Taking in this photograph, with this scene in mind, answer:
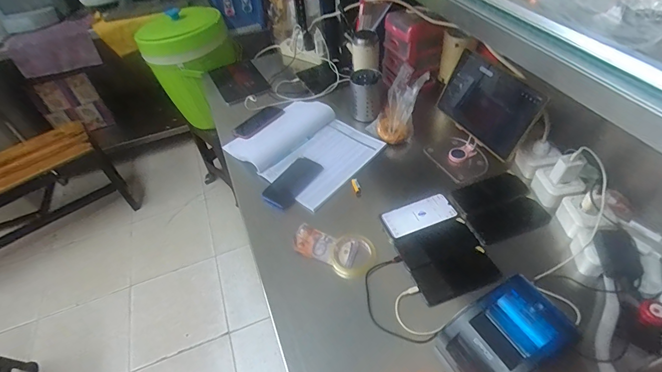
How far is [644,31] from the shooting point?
0.466 metres

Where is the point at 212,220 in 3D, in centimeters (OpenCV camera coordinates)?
(-57.3, 16.8, 172.5)

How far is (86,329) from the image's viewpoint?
143.6 cm

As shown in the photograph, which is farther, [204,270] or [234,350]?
[204,270]

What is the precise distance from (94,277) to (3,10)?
1.036 meters

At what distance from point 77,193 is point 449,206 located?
1.739 m

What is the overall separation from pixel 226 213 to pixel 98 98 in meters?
0.807

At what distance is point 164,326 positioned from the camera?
1.432 meters

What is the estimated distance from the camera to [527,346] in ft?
1.748

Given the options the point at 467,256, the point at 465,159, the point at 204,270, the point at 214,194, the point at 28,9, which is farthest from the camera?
the point at 214,194

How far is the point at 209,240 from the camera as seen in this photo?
5.480 feet

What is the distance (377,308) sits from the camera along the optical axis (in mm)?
675

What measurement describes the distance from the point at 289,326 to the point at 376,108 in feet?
2.174

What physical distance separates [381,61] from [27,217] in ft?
5.522

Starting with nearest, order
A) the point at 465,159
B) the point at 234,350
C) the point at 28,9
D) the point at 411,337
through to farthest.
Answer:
1. the point at 411,337
2. the point at 465,159
3. the point at 28,9
4. the point at 234,350

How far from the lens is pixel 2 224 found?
1.599 metres

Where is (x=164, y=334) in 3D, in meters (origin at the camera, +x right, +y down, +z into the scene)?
(-0.655, 0.586, 1.403)

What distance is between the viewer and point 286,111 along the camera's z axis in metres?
1.118

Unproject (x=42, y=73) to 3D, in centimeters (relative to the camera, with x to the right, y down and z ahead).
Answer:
(-106.7, -41.6, 131.8)

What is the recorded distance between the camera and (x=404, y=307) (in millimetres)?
676

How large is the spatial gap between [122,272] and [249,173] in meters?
1.017

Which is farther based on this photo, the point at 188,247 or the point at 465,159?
the point at 188,247

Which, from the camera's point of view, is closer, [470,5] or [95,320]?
[470,5]
